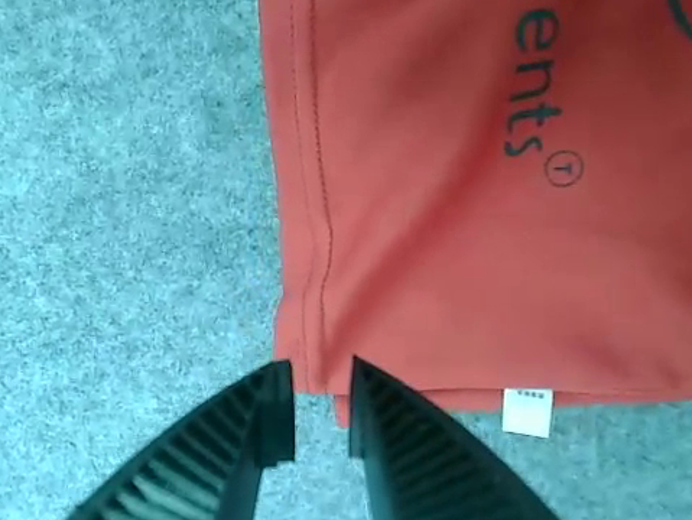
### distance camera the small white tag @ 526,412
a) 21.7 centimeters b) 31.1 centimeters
a

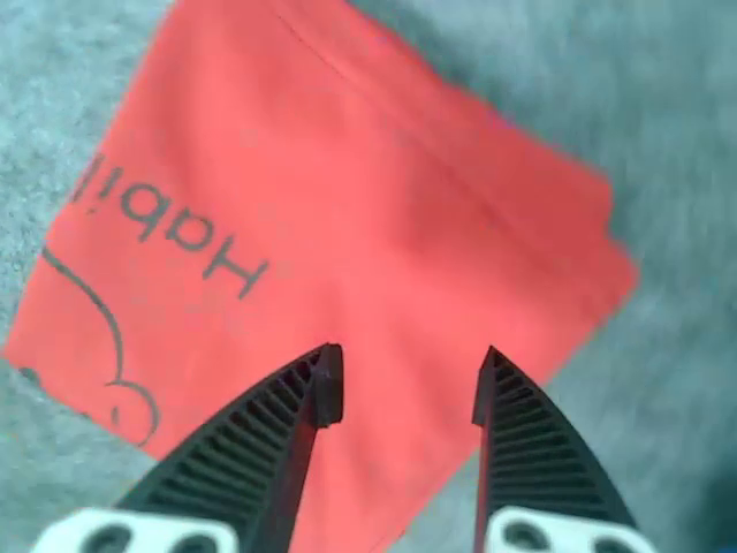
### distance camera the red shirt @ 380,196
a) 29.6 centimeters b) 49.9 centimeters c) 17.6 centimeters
c

